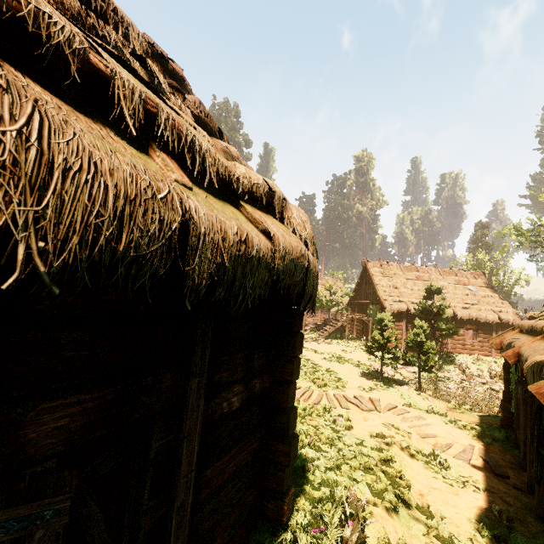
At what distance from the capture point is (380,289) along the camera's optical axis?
952 inches

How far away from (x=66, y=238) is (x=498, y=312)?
3081 centimetres

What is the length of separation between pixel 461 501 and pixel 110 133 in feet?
29.5

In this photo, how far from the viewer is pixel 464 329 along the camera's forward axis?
2347 centimetres

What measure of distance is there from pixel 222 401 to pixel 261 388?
2.96 feet

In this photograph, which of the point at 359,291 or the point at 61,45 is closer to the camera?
the point at 61,45

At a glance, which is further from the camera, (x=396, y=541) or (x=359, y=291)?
(x=359, y=291)

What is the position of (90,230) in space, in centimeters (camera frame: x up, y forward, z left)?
(14, 93, 62)

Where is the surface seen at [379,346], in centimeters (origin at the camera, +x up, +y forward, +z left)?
(-414, 1513, -598)

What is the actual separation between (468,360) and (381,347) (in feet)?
40.1

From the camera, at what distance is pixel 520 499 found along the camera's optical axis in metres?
6.37

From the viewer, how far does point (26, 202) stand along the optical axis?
77 cm

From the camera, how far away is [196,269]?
1.49m

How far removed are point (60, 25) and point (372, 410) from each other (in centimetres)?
1179

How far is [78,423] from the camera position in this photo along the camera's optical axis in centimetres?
161

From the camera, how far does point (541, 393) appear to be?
3.19 metres

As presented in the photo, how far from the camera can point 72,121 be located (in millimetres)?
1038

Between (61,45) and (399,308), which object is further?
(399,308)

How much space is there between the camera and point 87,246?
93cm

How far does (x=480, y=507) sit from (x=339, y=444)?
121 inches

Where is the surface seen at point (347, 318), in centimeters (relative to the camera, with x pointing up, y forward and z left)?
(-412, 2419, -669)

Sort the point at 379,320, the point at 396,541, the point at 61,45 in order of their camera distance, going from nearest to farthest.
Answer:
the point at 61,45 → the point at 396,541 → the point at 379,320

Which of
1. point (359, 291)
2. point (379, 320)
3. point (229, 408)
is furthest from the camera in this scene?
point (359, 291)
